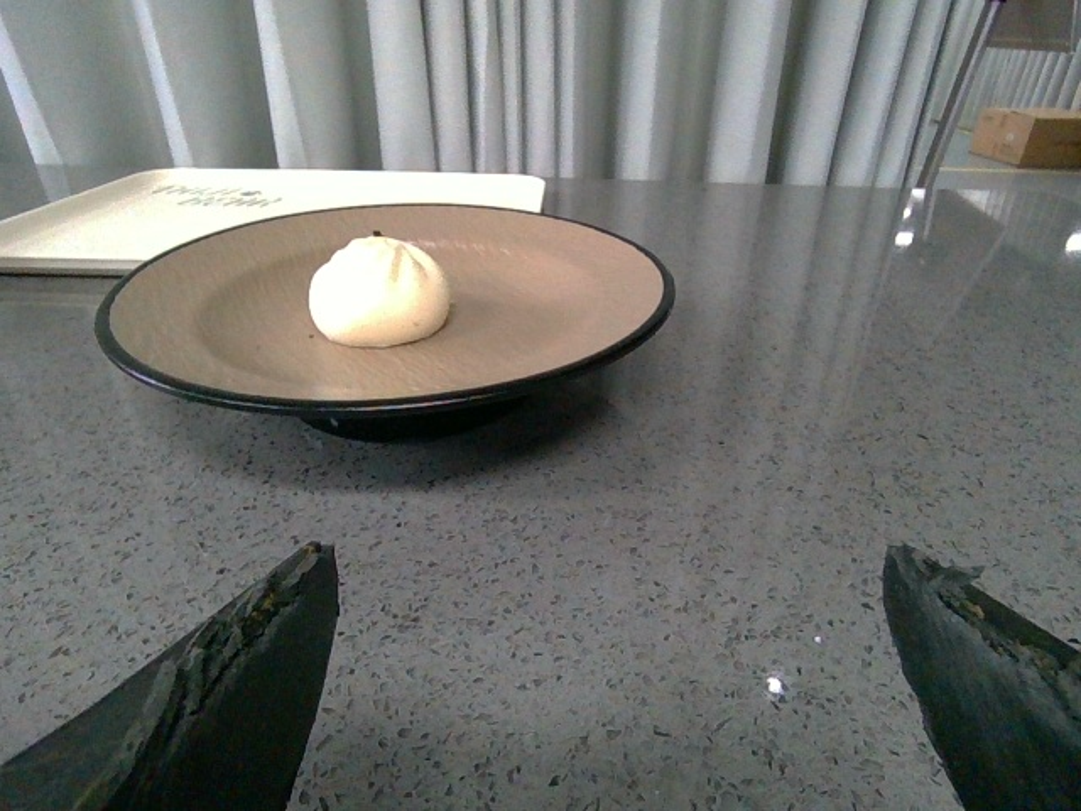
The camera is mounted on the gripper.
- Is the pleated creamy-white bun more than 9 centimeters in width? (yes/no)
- no
